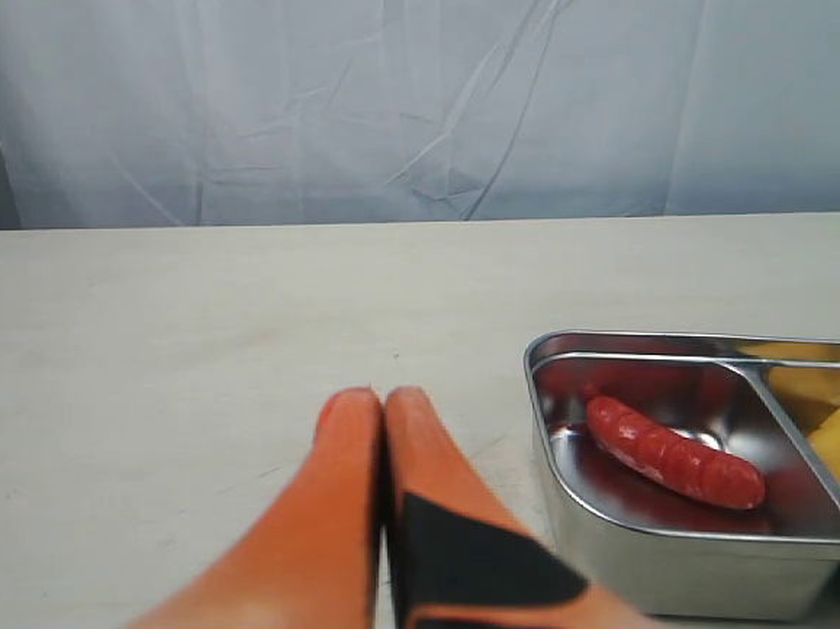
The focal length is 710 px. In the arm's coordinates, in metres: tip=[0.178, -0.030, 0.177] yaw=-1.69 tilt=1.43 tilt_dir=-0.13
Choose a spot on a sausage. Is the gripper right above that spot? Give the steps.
Sausage: pixel (713, 476)
Going straight down, the gripper lands: below the image
Error right in the image: about 0.185 m
Error up in the image: about 0.181 m
Image right, in the arm's axes = (cos(yaw), sin(yaw)) = (cos(-1.69), sin(-1.69)) = (-0.119, -0.993)
Image up, in the arm's axes = (-sin(yaw), cos(yaw)) = (0.993, -0.119)
Move = error right * image right + error up * image up = 0.185 * (-0.119, -0.993) + 0.181 * (0.993, -0.119) = (0.158, -0.205) m
Target = tip + move = (0.178, -0.030) + (0.158, -0.205) = (0.336, -0.235) m
Distance to move = sqrt(0.158^2 + (-0.205)^2) = 0.259 m
Lined up (within 0.02 m)? 0.259 >= 0.02, so no
